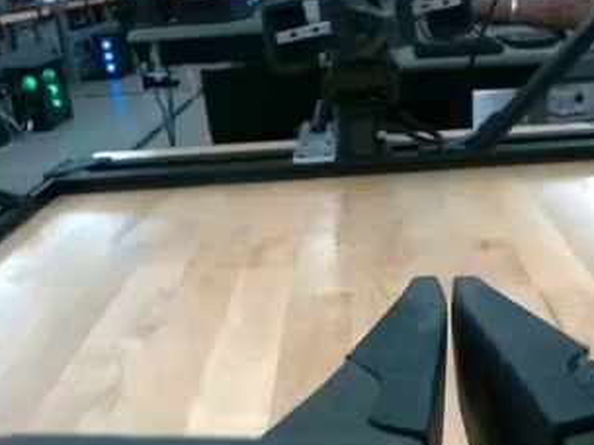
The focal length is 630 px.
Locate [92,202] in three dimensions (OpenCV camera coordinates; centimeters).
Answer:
(-23.6, -2.5, 78.9)

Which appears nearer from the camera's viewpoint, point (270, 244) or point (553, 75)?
point (270, 244)

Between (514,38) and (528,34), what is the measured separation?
52 millimetres

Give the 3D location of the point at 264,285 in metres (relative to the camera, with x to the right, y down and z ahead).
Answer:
(-0.025, 0.053, 0.540)

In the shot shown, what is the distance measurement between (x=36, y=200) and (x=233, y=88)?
95.9cm

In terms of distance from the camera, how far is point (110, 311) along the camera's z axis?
536 millimetres

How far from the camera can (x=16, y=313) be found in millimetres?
553

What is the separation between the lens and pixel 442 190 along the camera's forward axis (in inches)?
27.41

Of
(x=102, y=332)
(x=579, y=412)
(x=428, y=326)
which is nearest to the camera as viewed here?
(x=579, y=412)

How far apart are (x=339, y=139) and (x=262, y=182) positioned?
0.353 feet

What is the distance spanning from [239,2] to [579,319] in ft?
3.31

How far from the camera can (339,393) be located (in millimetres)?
67

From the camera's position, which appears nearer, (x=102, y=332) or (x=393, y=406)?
(x=393, y=406)

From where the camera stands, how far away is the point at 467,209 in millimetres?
640

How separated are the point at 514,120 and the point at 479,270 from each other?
31.1 cm

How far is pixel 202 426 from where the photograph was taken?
387 mm

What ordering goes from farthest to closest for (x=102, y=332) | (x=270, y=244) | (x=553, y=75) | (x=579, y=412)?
(x=553, y=75)
(x=270, y=244)
(x=102, y=332)
(x=579, y=412)

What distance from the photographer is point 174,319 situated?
512mm

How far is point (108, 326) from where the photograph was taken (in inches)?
20.18

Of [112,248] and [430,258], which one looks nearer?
[430,258]

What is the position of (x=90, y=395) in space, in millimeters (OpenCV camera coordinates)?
(-130, 111, 434)

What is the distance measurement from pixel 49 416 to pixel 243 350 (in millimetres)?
124

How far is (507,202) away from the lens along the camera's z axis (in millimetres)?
644
